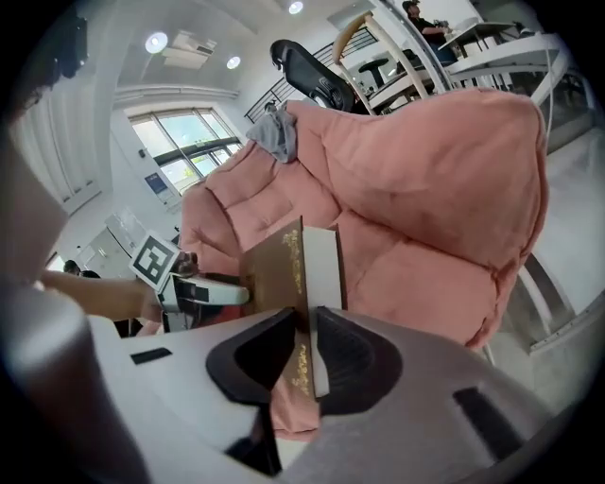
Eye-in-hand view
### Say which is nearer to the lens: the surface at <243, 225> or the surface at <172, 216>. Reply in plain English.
The nearer to the camera, of the surface at <243, 225> and the surface at <172, 216>, is the surface at <243, 225>.

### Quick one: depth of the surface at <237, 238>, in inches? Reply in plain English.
Looking through the camera, the surface at <237, 238> is about 18.7 inches away.

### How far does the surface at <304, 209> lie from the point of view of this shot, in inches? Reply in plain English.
The camera sees the surface at <304, 209> at a depth of 17.2 inches.

